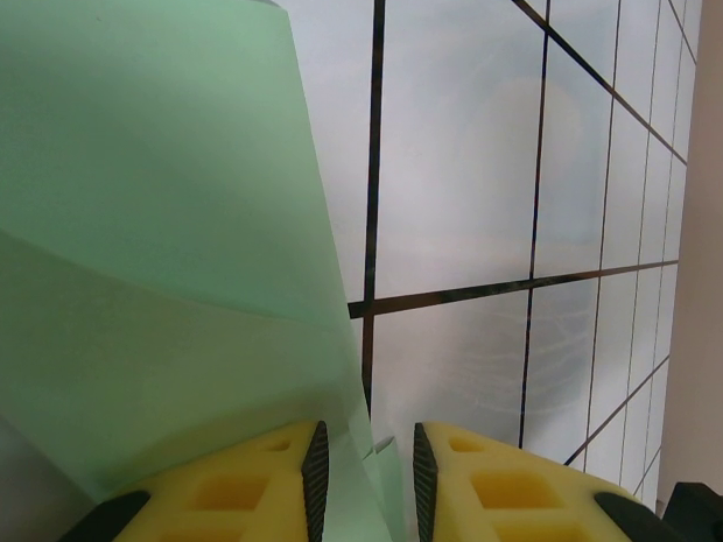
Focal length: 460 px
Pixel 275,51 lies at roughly 8.6 centimeters from the camera.
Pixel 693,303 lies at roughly 53.3 centimeters from the camera.
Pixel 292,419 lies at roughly 9.5 centimeters from the camera.
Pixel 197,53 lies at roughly 7.5 centimeters from the camera.
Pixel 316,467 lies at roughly 8.4 centimeters from the camera.
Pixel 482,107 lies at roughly 14.5 centimeters from the camera.
